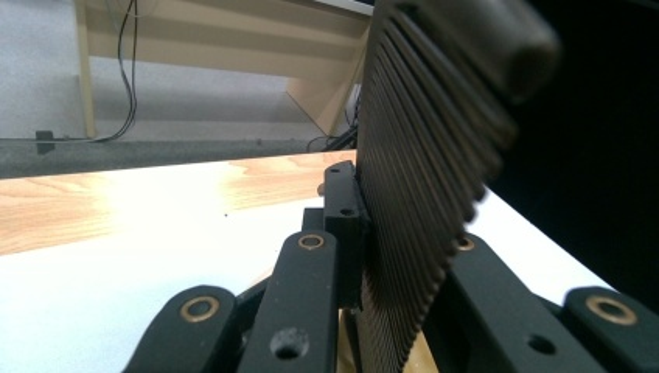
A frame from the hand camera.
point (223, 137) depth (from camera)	163 cm
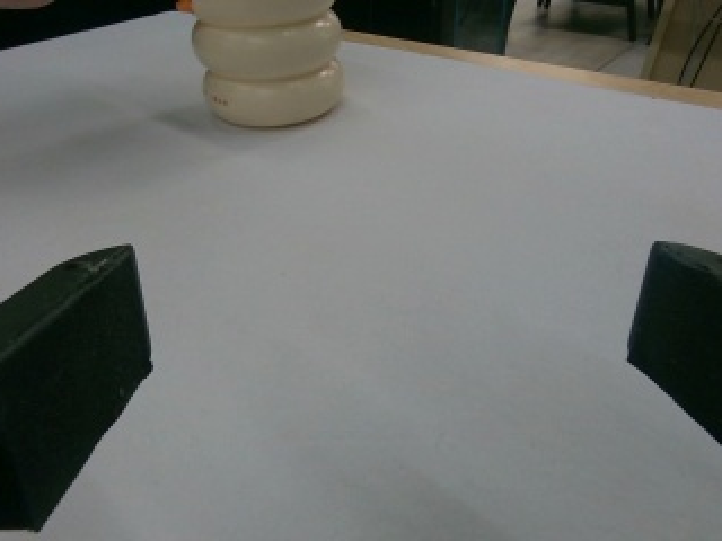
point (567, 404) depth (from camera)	16 cm
